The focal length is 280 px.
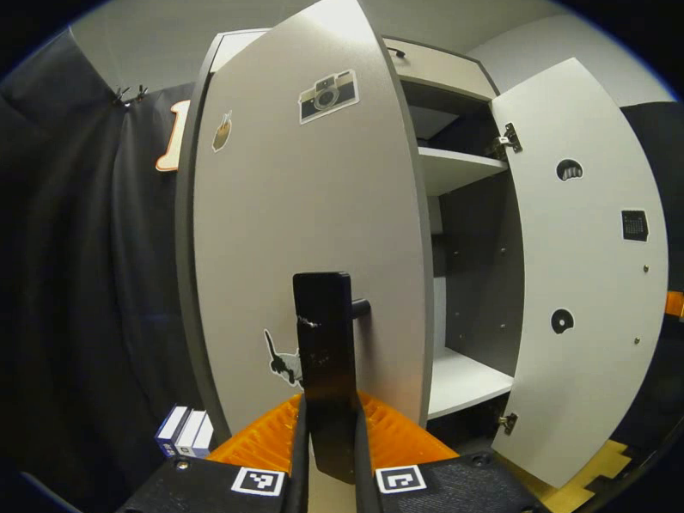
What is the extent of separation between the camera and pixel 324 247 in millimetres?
149

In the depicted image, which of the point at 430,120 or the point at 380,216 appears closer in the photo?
the point at 380,216

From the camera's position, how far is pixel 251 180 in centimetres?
19.1

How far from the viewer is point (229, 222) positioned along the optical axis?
213 millimetres

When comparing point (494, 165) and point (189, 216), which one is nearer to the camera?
point (189, 216)

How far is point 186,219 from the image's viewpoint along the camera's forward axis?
260 mm

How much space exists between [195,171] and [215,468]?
30.7 cm

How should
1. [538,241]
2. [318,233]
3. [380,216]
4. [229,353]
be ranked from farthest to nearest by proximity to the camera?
1. [538,241]
2. [229,353]
3. [318,233]
4. [380,216]

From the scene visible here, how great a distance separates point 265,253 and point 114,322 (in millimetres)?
735

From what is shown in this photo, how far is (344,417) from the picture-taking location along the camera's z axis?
0.337ft

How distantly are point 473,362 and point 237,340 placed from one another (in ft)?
1.73

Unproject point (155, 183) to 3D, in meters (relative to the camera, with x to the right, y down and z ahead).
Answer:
(-0.542, -0.256, 0.646)

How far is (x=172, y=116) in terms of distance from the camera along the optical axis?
0.66 m

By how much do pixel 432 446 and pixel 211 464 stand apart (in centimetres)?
7.9

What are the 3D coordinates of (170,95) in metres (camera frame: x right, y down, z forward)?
(-0.576, -0.651, 0.654)

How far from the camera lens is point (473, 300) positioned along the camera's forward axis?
0.55m

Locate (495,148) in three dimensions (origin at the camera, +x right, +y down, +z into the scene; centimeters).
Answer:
(28.4, -23.1, 41.5)

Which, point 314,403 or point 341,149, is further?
point 341,149

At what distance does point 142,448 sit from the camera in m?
0.45

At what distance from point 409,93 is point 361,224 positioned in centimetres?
43.6

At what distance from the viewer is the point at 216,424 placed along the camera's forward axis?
0.858ft

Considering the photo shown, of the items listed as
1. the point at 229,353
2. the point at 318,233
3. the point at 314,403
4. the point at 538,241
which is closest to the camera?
the point at 314,403

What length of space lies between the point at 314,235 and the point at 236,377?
0.596 feet
